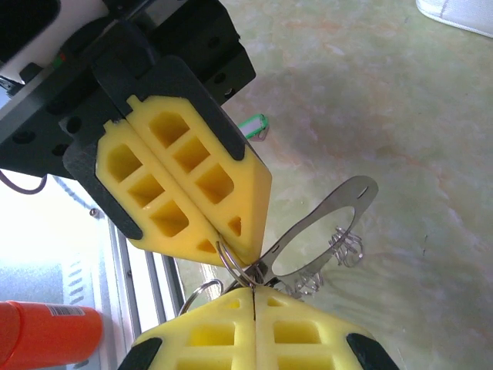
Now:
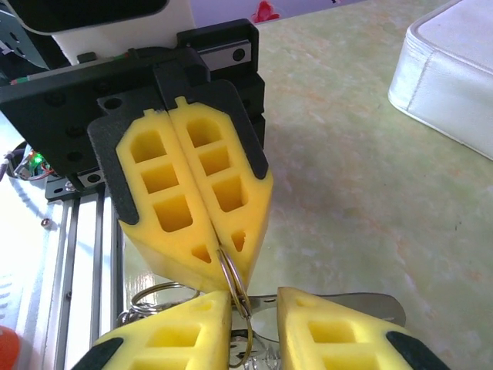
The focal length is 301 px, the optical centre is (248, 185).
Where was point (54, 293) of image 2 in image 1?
[117, 273]
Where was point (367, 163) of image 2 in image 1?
[397, 92]
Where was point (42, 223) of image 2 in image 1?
[91, 213]
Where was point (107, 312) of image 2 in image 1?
[164, 284]
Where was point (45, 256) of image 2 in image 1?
[101, 242]
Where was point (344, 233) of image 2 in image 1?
[379, 176]
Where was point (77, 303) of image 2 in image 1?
[138, 279]
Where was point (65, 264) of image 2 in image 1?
[120, 247]
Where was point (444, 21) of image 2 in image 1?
out of view
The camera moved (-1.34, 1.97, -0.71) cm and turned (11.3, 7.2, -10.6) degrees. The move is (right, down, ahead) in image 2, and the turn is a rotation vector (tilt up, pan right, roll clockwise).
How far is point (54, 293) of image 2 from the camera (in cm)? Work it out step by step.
In image 1: (117, 273)
Lens distortion: small
Corrected for the turn = (117, 273) rotated by (-11.3, -7.2, 10.6) degrees = (34, 317)
Disparity in y = 317 - 293 = 24 px
Pixels from centre = 317 - 185 = 132 px
Depth = (focal length * move down - pixels from centre * move ahead) / disparity = (301 * 1.97 - 132 * (-0.71)) / 24 = (592.97 - (-93.72)) / 24 = 686.69 / 24 = 28.6 cm
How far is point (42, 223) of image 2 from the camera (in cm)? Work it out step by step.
In image 1: (91, 213)
Lens distortion: small
Corrected for the turn = (91, 213) rotated by (-11.3, -7.2, 10.6) degrees = (25, 242)
Disparity in y = 242 - 223 = 19 px
Pixels from centre = 242 - 185 = 57 px
Depth = (focal length * move down - pixels from centre * move ahead) / disparity = (301 * 1.97 - 57 * (-0.71)) / 19 = (592.97 - (-40.47)) / 19 = 633.44 / 19 = 33.3 cm
